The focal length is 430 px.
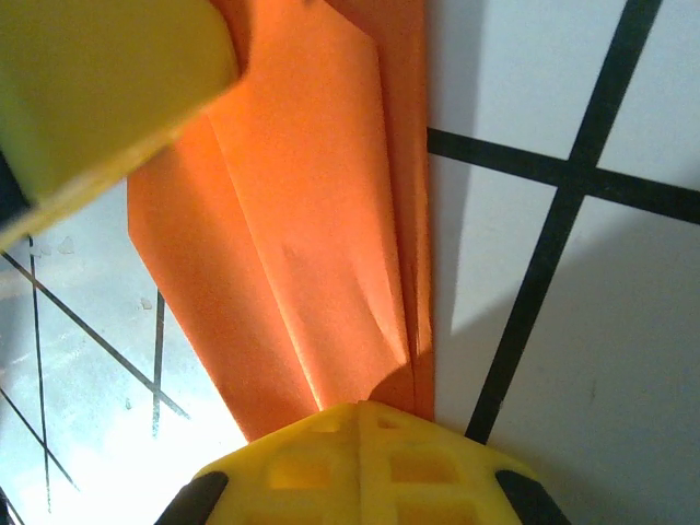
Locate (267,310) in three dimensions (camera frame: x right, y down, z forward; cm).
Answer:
(-2.0, 1.0, 10.4)

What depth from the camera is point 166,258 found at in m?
0.122

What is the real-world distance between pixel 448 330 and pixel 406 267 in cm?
1.4

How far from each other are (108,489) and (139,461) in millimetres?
42

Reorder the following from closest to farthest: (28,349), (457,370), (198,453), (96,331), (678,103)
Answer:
(678,103)
(457,370)
(198,453)
(96,331)
(28,349)

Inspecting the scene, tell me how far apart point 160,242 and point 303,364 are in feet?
0.187

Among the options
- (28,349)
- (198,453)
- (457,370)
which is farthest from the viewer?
(28,349)

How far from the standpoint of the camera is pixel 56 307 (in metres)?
0.186

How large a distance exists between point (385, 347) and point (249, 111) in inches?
2.17

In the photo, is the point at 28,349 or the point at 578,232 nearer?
the point at 578,232

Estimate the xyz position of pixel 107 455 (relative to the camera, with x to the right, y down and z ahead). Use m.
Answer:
(-0.104, 0.081, 0.184)

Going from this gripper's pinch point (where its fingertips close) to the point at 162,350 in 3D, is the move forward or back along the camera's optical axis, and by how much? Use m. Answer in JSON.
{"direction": "forward", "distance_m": 0.047}

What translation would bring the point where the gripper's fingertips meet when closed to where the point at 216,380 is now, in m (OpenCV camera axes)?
(-0.040, -0.003, 0.028)

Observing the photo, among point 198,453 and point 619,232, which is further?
point 198,453

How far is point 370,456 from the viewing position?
0.222 ft

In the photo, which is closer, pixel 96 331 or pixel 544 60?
pixel 544 60

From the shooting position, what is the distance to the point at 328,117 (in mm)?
79

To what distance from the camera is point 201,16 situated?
72 mm

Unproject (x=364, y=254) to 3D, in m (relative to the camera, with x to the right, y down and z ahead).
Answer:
(0.003, -0.002, 0.082)

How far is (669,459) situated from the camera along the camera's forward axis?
0.202 feet

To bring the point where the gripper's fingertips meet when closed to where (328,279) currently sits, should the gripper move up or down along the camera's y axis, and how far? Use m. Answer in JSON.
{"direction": "up", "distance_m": 0.032}

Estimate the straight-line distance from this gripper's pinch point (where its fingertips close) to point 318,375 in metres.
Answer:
0.014

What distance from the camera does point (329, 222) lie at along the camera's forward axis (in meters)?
0.084

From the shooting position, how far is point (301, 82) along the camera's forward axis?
0.263 feet

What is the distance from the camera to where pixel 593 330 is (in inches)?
2.54

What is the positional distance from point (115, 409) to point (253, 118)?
0.461 ft

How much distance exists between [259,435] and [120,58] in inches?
3.63
